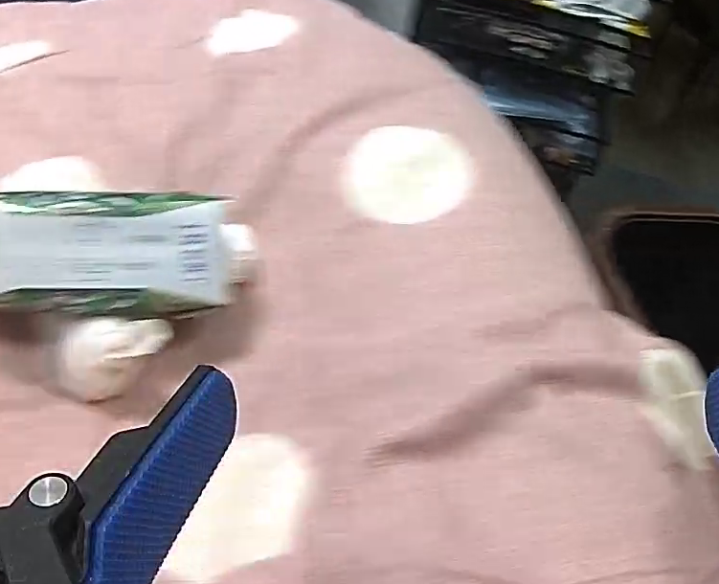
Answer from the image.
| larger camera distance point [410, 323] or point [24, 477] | point [410, 323] |
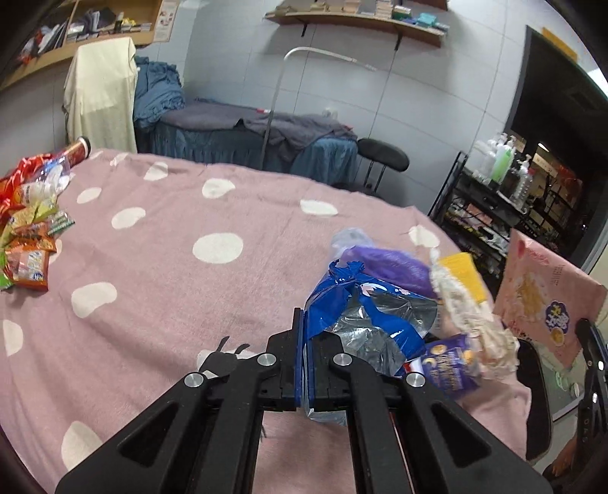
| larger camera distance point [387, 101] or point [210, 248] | point [387, 101] |
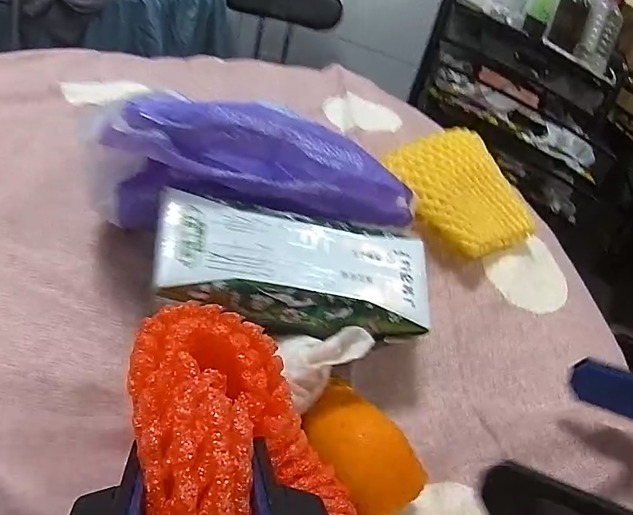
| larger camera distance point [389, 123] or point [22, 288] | point [389, 123] |
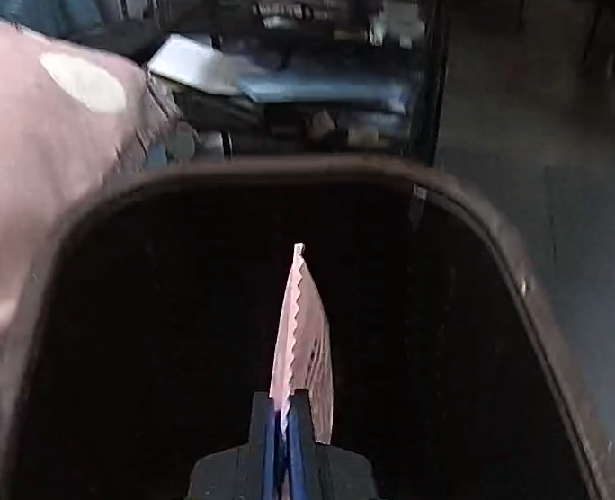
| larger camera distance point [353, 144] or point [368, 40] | point [353, 144] |
